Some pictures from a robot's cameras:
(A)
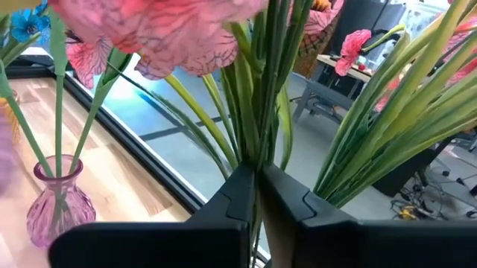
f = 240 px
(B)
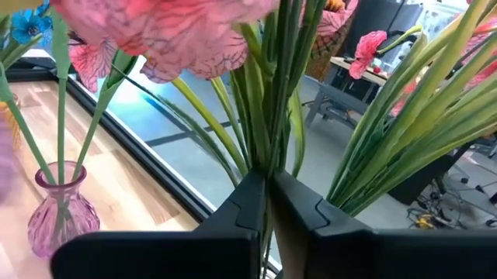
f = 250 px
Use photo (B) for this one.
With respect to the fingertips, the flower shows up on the left side of the frame.
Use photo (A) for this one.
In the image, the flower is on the left.
